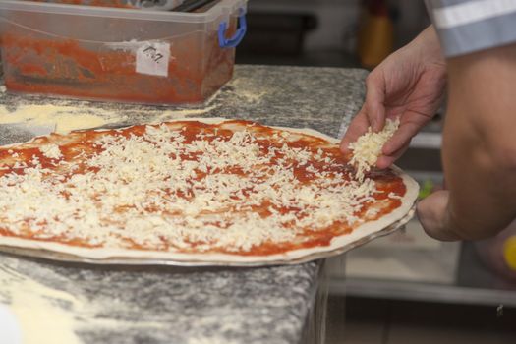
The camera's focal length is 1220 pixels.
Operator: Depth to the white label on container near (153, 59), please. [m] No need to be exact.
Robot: The camera is 2.0 m from the white label on container near (153, 59).
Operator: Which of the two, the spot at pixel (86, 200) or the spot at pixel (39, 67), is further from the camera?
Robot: the spot at pixel (39, 67)
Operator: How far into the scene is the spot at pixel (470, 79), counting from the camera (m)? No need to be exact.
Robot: About 1.3 m.
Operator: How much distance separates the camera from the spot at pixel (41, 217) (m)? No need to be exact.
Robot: That's 1.5 m.
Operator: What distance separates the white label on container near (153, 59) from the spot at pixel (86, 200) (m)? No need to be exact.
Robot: roughly 0.5 m
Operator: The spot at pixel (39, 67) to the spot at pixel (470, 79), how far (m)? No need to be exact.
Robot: Around 0.9 m, point to point.
